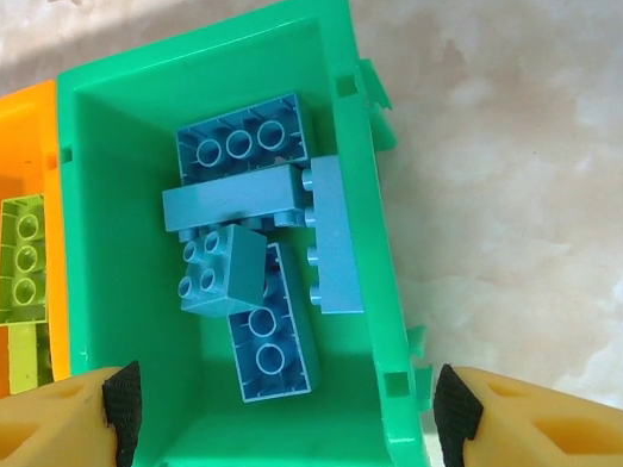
Horizontal side of the fingertips where the green container @ (x=343, y=437) appears: right
Vertical direction in the photo, the green container @ (x=343, y=437) to the blue brick @ (x=272, y=336): up.
